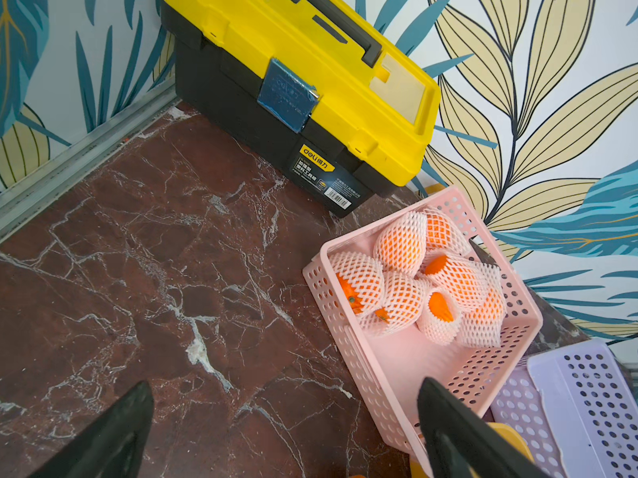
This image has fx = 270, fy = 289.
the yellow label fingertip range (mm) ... 327
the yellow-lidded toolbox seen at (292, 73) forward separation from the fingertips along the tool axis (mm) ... 283
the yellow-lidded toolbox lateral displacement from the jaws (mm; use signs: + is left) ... -9
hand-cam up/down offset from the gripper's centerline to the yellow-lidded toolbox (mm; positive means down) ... -107
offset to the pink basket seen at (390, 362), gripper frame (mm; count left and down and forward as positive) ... [-156, 242, 211]
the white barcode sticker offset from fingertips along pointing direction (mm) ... 337
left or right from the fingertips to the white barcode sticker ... right
